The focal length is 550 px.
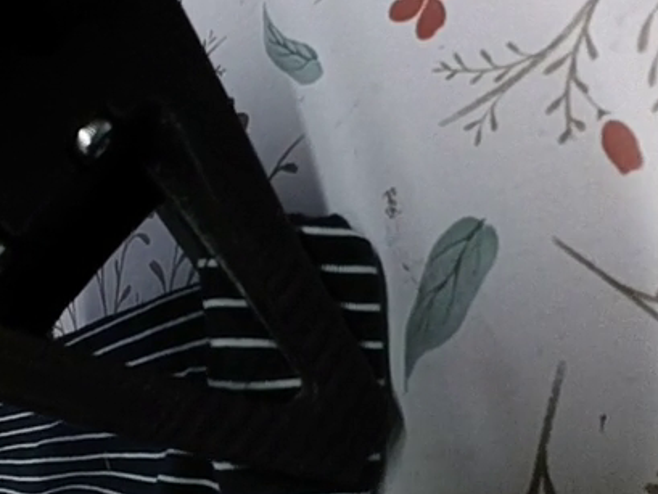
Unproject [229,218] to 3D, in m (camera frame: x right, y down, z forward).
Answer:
(-0.014, -0.004, 0.077)

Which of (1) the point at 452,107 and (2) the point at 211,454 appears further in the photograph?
(1) the point at 452,107

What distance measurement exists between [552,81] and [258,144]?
0.071 metres

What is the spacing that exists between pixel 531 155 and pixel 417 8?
0.038 meters

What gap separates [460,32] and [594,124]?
31 mm

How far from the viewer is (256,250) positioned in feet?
0.259

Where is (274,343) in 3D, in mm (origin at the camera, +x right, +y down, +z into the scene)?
(-8, 15, 83)

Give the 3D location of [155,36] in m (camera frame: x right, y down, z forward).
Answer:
(-0.024, -0.030, 0.070)

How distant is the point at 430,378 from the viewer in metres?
0.092

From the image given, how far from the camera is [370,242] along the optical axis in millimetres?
103

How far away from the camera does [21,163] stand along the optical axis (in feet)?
0.196

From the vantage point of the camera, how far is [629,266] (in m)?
0.071

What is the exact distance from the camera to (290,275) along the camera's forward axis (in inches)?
3.20

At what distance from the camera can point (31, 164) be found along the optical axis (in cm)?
6.0

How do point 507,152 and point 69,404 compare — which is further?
point 507,152

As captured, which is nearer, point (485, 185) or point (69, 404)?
point (69, 404)

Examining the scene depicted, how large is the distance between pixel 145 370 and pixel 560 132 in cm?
7.1

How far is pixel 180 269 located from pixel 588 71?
11.1 cm

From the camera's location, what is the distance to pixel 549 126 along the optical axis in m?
0.081

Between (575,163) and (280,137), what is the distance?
0.067m

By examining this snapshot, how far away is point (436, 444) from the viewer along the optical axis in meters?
0.090
